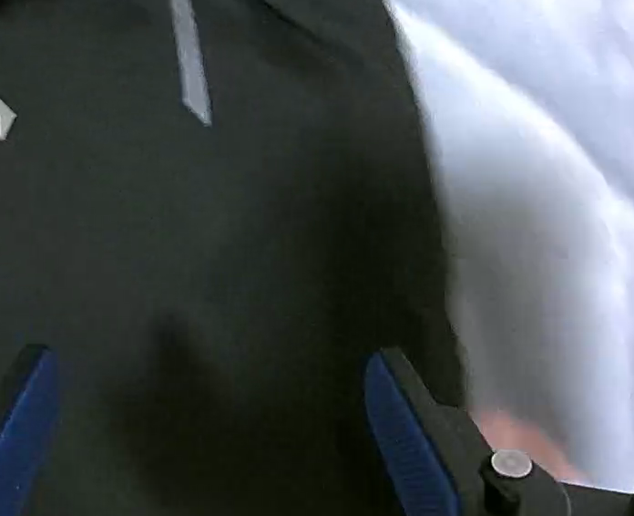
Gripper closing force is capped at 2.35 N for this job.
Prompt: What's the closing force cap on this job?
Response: The closing force is capped at 2.35 N.

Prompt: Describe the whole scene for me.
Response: A dark, fabric-like surface fills most of the view, with a pale strip near the top and a small pale patch at the left edge. Bright white material runs down the right side, with a small pinkish area near the bottom. Two blue-padded gripper fingers come in from the bottom.

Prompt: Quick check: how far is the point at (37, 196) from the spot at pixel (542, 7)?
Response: Around 0.218 metres.

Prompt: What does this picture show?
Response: A close-up of dark fabric-like material beside bright white material, with two blue-padded gripper fingers at the bottom.

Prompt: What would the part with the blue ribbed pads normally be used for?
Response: It's a gripper, normally used for grasping and holding objects.

